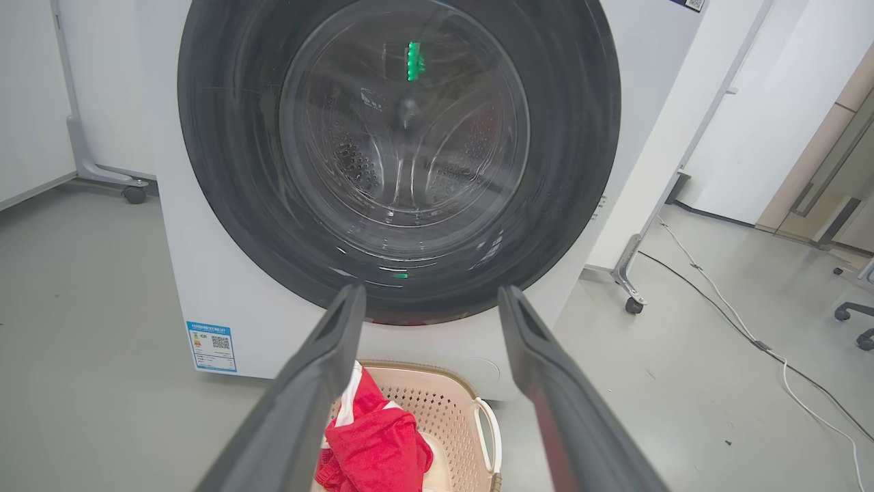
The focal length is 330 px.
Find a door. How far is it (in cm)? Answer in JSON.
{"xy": [399, 150], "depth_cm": 40.1}
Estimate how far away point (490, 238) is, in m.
0.416
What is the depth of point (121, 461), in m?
0.404
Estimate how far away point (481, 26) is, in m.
0.329
